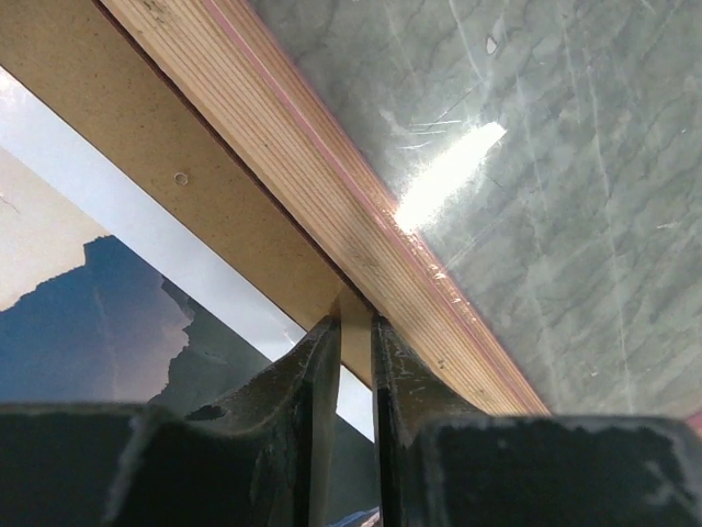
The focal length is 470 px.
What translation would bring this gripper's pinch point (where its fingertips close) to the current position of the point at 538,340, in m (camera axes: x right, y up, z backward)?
(0.067, -0.010, -0.020)

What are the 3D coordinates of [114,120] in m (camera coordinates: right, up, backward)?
(-0.057, 0.035, -0.117)

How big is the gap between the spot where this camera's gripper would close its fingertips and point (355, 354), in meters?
0.017

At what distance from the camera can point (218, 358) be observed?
0.509 feet

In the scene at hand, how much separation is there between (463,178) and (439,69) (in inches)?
1.22

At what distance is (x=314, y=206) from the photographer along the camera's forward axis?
134 mm

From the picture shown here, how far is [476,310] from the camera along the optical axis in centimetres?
16.0

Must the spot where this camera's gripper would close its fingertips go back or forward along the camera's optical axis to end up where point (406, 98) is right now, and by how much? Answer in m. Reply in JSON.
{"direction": "back", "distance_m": 0.026}

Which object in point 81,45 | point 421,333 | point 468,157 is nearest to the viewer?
point 81,45

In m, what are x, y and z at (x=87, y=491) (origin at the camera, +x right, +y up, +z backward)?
(-0.017, -0.015, -0.031)

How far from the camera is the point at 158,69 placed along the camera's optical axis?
114 millimetres

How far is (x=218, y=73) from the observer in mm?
115

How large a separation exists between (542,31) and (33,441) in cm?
13.1

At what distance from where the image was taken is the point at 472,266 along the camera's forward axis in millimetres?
151

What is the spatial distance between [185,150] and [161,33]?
27 mm

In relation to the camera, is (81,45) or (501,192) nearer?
(81,45)

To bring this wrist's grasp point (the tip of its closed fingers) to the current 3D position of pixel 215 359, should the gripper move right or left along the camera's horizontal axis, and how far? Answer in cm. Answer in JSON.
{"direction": "left", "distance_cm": 4.5}

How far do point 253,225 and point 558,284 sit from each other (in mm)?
102

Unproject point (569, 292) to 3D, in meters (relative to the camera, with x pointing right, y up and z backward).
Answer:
(0.076, -0.010, -0.160)

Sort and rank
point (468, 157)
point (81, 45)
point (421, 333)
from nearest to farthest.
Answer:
point (81, 45) < point (468, 157) < point (421, 333)

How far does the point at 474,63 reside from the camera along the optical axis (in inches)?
4.74

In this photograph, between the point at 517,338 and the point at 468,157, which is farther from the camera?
the point at 517,338

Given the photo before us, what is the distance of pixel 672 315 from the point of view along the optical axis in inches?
6.67

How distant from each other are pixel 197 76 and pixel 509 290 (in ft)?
0.371

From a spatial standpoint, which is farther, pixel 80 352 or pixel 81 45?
pixel 80 352

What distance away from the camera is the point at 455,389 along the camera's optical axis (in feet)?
0.567

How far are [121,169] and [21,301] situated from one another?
0.052m
